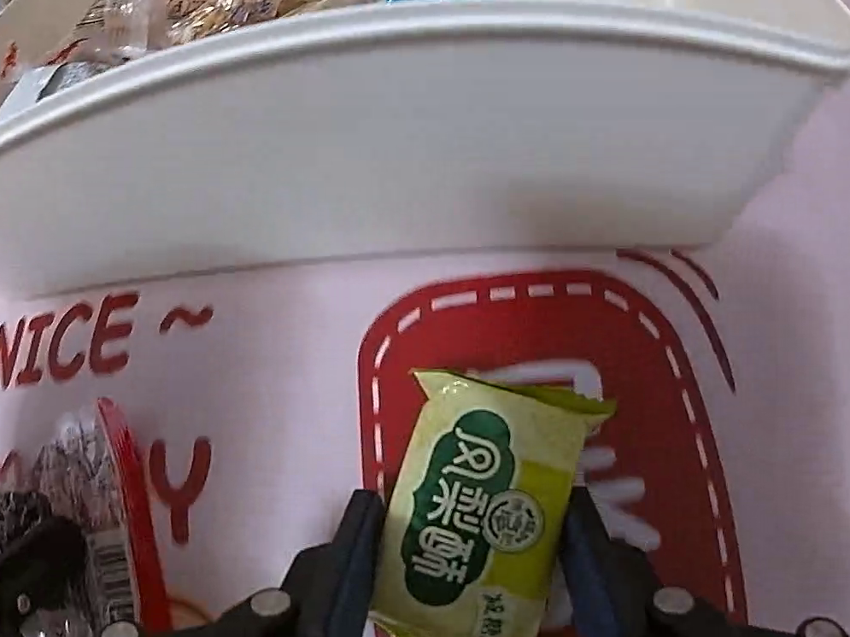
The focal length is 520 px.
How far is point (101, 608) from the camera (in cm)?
11.2
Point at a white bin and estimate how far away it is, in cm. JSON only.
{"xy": [507, 122], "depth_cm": 10.0}
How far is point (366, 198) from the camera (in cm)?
12.5
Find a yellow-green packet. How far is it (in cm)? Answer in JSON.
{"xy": [483, 485], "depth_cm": 11.1}
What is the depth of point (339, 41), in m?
0.08
